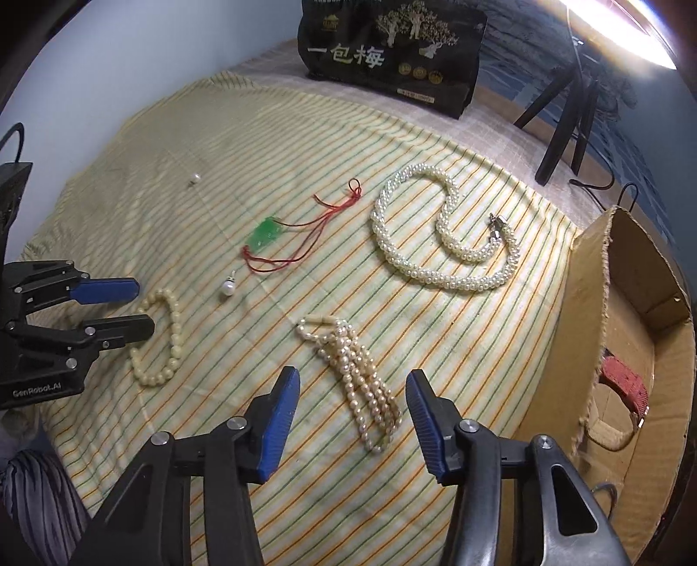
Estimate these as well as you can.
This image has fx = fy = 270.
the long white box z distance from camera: not in this picture
cardboard box position in the image: 562,348
striped cloth position in the image: 435,348
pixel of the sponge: no sponge in this image
